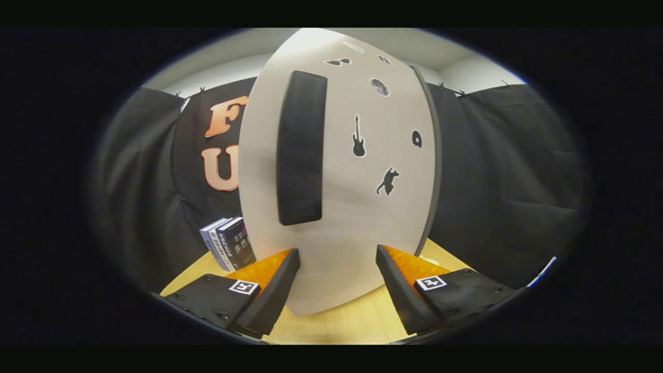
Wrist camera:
The photo places pixel (278, 264) at a depth of 11.6 centimetres.
Between pixel (461, 103) and pixel (437, 284), the one that comes first in depth is pixel (437, 284).
Of pixel (461, 278) and pixel (275, 271), the more distant from the viewpoint is pixel (275, 271).
Along the camera's viewing axis, pixel (282, 267) is 11.2 centimetres out.
The 3D distance between pixel (461, 278) and pixel (461, 103) comes to 120.0 centimetres.
The vector from pixel (265, 186) to pixel (437, 284) has a length of 14.6 centimetres.
